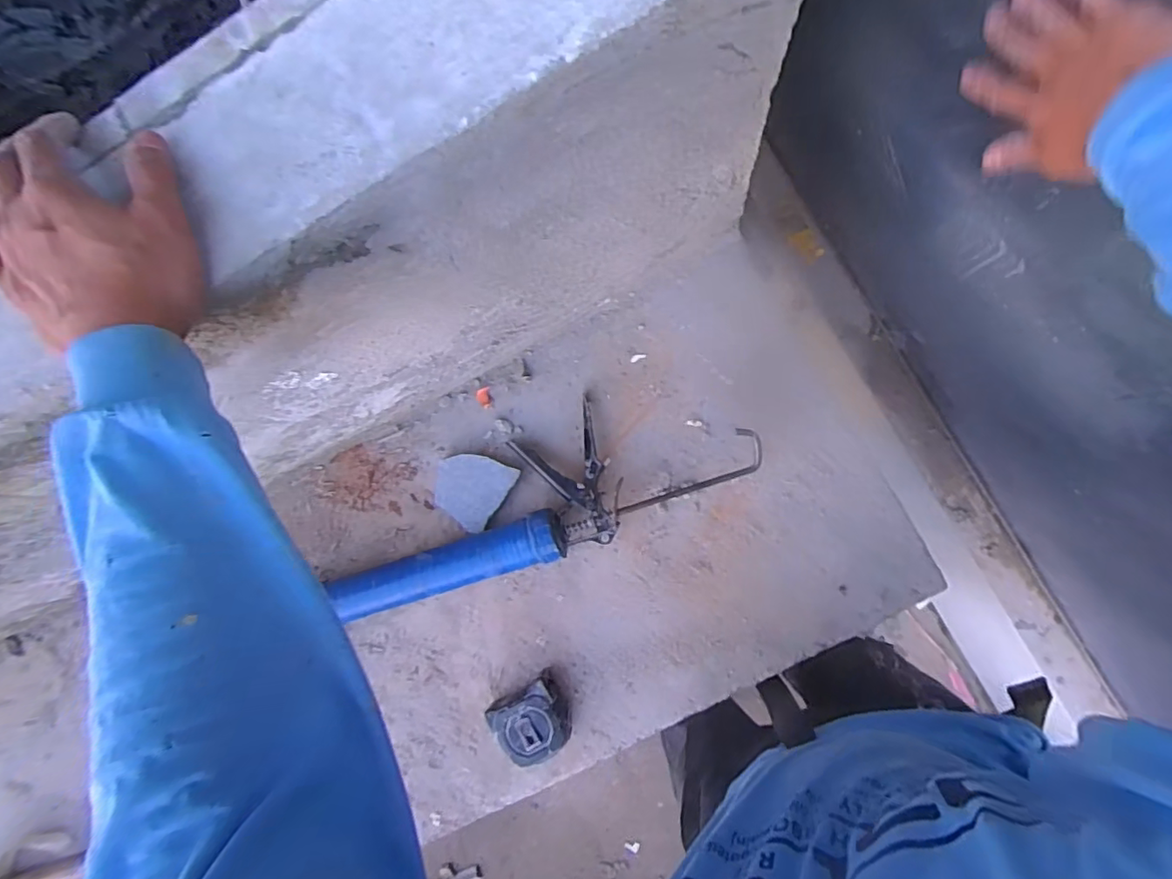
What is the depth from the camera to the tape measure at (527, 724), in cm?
65.7
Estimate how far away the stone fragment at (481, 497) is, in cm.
69.0
